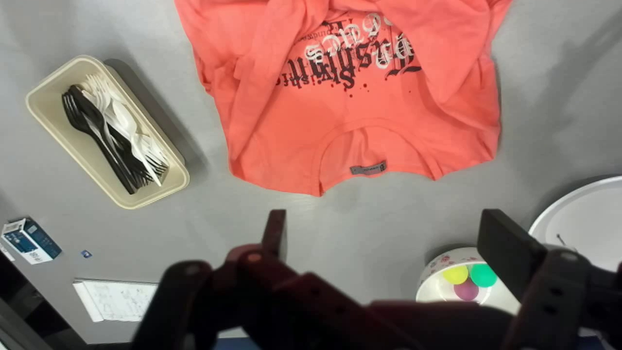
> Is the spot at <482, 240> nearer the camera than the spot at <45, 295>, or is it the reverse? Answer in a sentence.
Of the spot at <482, 240> and the spot at <45, 295>, the camera is closer to the spot at <482, 240>.
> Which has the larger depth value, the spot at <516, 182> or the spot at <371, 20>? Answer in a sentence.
In this photo, of the spot at <516, 182> and the spot at <371, 20>, the more distant one is the spot at <516, 182>.
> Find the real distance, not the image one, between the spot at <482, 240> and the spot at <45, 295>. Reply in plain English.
Straight-line distance, the spot at <482, 240> to the spot at <45, 295>: 1.000 m.
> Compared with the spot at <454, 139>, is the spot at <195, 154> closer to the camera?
no
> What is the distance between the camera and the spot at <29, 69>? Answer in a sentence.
From the lens, the spot at <29, 69> is about 0.528 m away.
